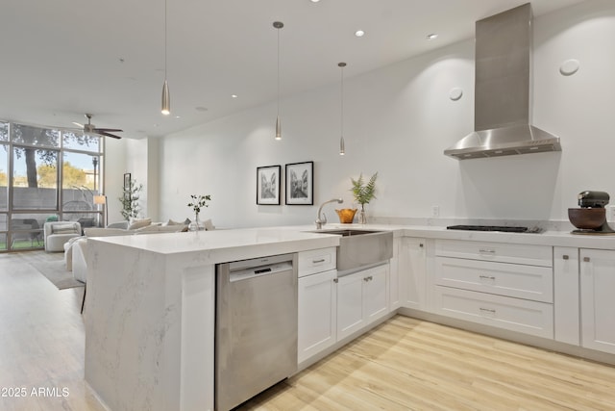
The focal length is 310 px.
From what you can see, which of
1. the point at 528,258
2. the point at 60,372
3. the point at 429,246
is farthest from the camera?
the point at 429,246

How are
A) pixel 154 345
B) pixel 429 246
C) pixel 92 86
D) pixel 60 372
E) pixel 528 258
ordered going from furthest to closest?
pixel 92 86, pixel 429 246, pixel 528 258, pixel 60 372, pixel 154 345

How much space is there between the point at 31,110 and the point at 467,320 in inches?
333

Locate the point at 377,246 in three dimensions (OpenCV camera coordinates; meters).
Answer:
(0.63, 0.37, 2.82)

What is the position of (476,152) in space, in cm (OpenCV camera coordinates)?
(167, -52, 311)

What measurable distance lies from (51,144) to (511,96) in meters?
10.3

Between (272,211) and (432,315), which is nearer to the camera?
(432,315)

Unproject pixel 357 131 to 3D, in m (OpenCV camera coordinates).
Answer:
(0.72, -1.06, 4.48)

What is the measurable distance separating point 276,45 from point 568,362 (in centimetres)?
410

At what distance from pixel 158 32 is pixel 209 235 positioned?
257 centimetres

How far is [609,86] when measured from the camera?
277 centimetres

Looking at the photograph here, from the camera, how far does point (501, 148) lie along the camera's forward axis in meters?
2.91

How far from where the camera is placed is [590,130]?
2.85 metres

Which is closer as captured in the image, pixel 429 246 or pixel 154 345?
pixel 154 345

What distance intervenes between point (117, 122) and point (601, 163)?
8.48m

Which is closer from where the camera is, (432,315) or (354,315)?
(354,315)

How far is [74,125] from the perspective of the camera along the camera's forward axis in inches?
298

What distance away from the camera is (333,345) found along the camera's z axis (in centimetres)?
246

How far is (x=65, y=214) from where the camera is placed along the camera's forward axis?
876cm

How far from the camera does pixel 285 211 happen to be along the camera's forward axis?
18.0ft

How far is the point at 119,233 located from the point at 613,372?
5141 mm

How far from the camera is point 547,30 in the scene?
305 centimetres

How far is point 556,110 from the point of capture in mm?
3010
